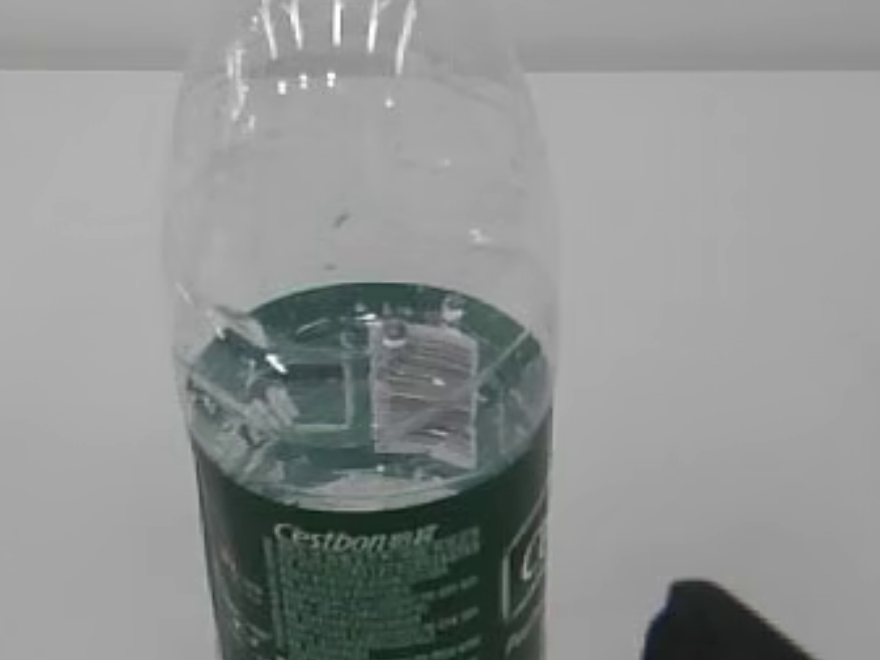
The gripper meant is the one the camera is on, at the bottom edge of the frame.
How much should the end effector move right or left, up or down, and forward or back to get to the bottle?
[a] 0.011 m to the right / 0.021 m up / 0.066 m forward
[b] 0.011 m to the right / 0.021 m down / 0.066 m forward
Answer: a
